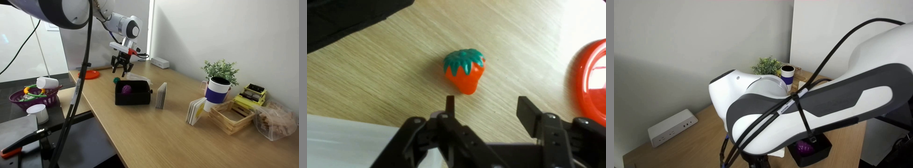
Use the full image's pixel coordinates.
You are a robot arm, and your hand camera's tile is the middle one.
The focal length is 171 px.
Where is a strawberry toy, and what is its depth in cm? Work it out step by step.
Pixel: (464, 72)
Endpoints: (443, 59), (480, 76)
Size in the image = √((480 - 443)² + (76 - 59)²) = 41 px
Actual size ≈ 4.2 cm
Depth = focal length × actual size / size in the image = 171 × 4.2 / 41 = 17.5 cm
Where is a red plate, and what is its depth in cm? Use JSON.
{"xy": [585, 93], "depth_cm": 23.2}
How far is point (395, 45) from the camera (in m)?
0.185
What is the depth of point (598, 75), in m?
0.243
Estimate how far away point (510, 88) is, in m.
0.216
